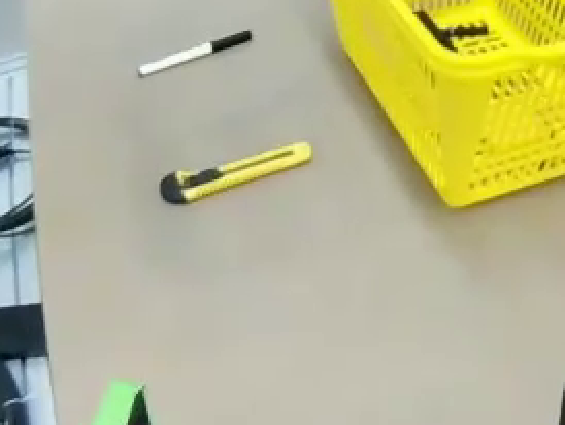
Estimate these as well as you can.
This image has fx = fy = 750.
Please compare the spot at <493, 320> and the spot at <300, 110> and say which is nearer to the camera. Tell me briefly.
Closer: the spot at <493, 320>

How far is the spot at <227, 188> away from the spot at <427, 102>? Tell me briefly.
Somewhere around 8.3 inches.

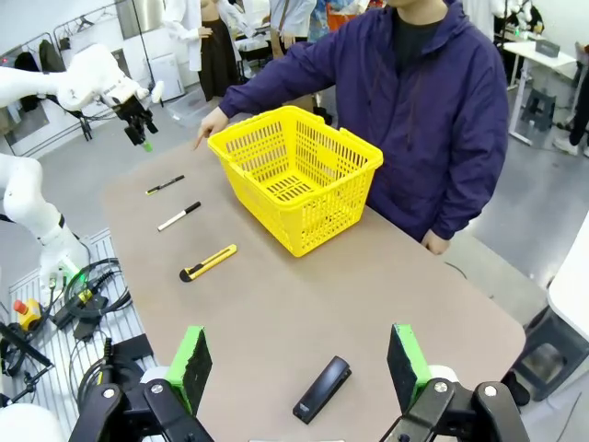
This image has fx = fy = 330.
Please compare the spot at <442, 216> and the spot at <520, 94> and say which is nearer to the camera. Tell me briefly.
Closer: the spot at <442, 216>

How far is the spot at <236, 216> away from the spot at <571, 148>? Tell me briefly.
Somewhere around 134.9 inches.

